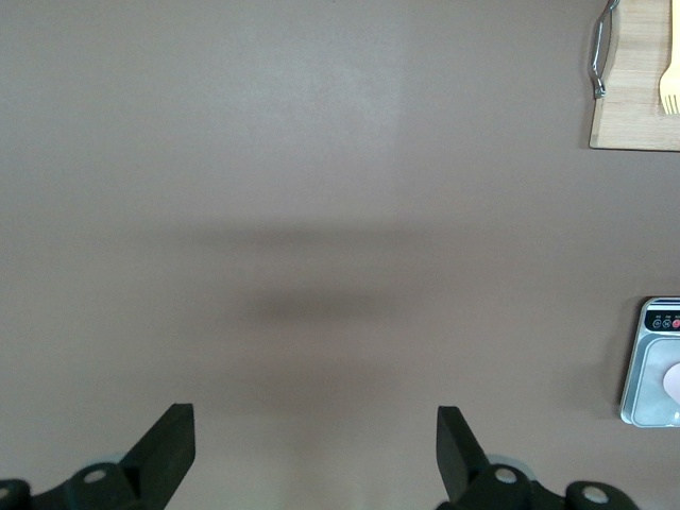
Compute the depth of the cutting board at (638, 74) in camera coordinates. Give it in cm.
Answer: Roughly 49.9cm.
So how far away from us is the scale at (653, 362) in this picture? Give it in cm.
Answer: Estimated at 57.8cm.
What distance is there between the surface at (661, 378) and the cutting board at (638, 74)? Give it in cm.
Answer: 41.7cm
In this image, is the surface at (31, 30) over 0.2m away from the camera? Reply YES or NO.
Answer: YES
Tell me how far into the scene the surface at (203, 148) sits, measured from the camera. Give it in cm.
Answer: Somewhere near 49.3cm.
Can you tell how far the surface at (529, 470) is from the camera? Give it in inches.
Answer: Estimated at 25.5in.
